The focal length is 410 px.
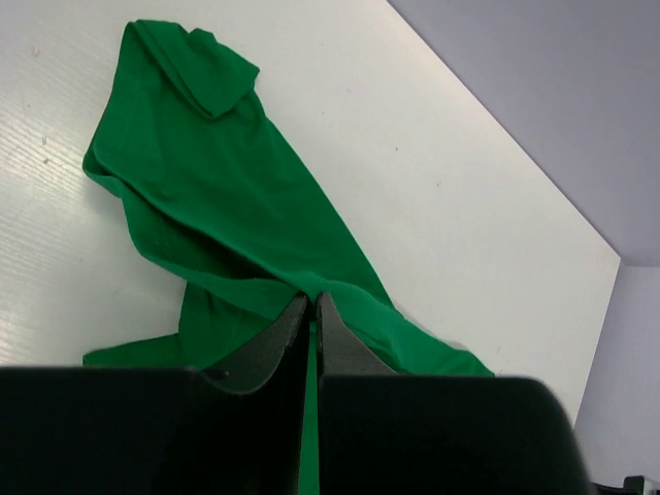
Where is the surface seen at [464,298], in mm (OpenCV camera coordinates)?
(191, 68, 565)

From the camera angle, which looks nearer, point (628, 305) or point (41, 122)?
point (41, 122)

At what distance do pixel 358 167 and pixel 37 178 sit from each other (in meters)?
0.305

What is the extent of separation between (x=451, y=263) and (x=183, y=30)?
413mm

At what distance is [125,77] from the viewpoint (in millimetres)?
333

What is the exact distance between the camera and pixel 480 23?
44.8 cm

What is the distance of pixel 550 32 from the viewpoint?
0.420 m

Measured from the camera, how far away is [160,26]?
0.336 metres

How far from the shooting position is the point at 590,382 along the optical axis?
0.778 metres

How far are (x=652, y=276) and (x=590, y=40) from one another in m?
0.582

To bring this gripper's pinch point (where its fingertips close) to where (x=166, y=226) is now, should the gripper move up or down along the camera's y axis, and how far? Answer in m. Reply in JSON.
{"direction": "up", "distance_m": 0.038}

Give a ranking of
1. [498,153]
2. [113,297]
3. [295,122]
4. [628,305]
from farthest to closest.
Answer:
[628,305]
[498,153]
[295,122]
[113,297]

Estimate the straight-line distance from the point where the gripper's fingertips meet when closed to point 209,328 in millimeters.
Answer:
252

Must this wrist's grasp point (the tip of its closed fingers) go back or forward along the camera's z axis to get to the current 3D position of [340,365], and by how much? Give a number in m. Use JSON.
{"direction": "back", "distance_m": 0.068}

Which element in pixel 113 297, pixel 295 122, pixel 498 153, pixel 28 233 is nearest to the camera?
pixel 28 233

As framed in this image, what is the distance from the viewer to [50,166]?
0.312 m

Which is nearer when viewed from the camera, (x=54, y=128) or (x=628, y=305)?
(x=54, y=128)

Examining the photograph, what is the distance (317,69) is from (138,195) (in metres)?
0.231

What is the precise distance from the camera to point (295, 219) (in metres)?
0.412

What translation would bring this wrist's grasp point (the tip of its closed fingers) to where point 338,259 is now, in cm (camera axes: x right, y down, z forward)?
(1.7, -0.8, 28.9)

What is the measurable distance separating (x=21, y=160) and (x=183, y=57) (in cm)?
15.1

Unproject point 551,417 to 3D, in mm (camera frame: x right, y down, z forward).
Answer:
(18, 13, 32)

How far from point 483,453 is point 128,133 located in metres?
0.366

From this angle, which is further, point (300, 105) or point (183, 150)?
point (300, 105)

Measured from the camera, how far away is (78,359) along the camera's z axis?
1.071 feet

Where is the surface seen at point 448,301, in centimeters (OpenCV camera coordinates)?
(16.3, 7.0, 54.9)

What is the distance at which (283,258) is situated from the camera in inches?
15.76
